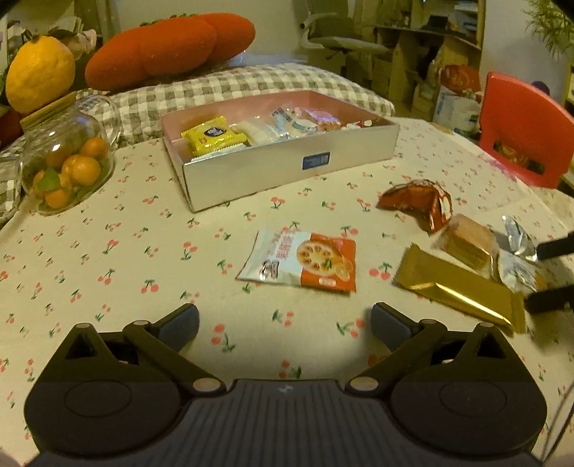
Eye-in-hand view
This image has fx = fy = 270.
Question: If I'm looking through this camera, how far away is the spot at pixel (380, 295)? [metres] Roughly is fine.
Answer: 0.16 m

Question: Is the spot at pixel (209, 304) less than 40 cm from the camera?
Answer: yes

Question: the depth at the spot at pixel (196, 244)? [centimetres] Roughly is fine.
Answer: 19 cm

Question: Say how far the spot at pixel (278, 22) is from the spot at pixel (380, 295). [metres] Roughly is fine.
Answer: 2.33 m

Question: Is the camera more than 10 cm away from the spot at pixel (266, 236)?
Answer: yes

